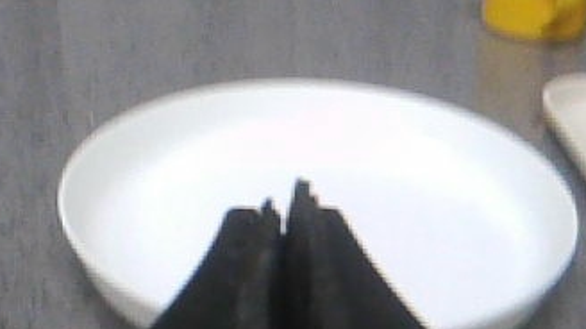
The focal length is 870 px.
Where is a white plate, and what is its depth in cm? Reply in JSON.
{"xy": [458, 210], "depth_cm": 34.8}
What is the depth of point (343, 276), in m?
0.094
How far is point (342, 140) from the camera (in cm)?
40.0
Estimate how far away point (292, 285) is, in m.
0.106
